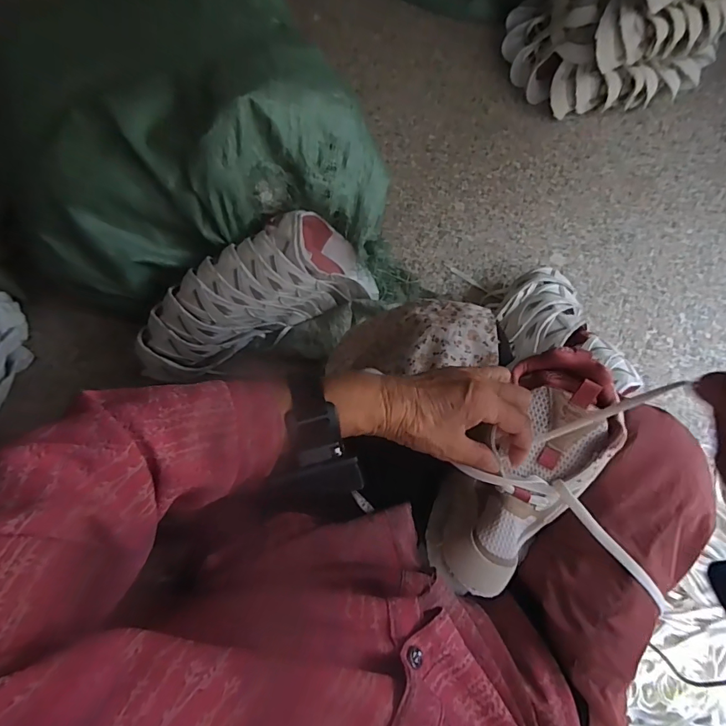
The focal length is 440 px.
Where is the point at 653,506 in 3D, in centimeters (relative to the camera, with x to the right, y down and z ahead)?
(25.8, 12.7, 37.8)

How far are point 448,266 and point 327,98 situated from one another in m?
0.401

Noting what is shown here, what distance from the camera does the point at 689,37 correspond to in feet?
3.073

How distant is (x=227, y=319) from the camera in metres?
0.798

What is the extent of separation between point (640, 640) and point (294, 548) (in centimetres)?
29.7

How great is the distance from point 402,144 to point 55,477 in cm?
107.3

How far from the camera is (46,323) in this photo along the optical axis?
0.953 m

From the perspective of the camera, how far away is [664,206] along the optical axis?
1016 millimetres

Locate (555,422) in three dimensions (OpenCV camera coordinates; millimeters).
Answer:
(166, 51, 370)

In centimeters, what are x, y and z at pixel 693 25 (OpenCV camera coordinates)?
(71.5, -72.7, 93.6)

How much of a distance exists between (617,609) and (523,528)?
96 millimetres

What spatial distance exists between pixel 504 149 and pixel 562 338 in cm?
57.2

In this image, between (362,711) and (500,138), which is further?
(500,138)

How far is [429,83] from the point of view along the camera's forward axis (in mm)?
1166

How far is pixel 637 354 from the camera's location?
0.886 m

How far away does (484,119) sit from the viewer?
1118mm

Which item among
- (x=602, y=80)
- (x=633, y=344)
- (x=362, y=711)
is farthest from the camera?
(x=602, y=80)

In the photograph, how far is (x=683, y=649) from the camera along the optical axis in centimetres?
60.0

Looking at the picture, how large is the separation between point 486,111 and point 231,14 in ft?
2.042

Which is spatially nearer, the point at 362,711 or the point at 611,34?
the point at 362,711

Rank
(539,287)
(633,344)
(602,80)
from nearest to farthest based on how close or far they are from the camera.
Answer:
(539,287) < (633,344) < (602,80)

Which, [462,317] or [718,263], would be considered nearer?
[462,317]

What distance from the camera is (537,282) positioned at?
82.1 cm
